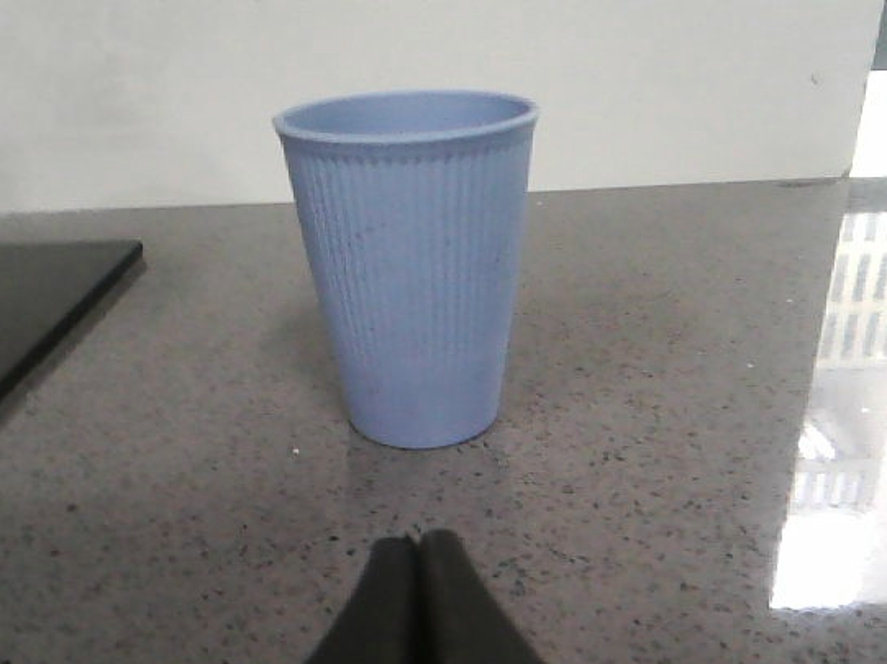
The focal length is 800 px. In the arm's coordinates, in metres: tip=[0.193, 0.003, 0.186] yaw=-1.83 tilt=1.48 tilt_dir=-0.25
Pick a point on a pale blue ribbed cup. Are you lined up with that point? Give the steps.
Pale blue ribbed cup: pixel (409, 181)
Where the gripper would land if lowered vertically: below the image
Gap right in the image ≈ 0.001 m
Gap up in the image ≈ 0.131 m
Image right, in the arm's axes = (cos(yaw), sin(yaw)) = (cos(-1.83), sin(-1.83)) = (-0.256, -0.967)
Image up, in the arm's axes = (-sin(yaw), cos(yaw)) = (0.967, -0.256)
Move = gap right * image right + gap up * image up = 0.001 * (-0.256, -0.967) + 0.131 * (0.967, -0.256) = (0.126, -0.035) m
Target = tip + move = (0.193, 0.003) + (0.126, -0.035) = (0.319, -0.032) m
Distance to move = sqrt(0.126^2 + (-0.035)^2) = 0.131 m
Lined up (within 0.02 m)? 0.131 >= 0.02, so no
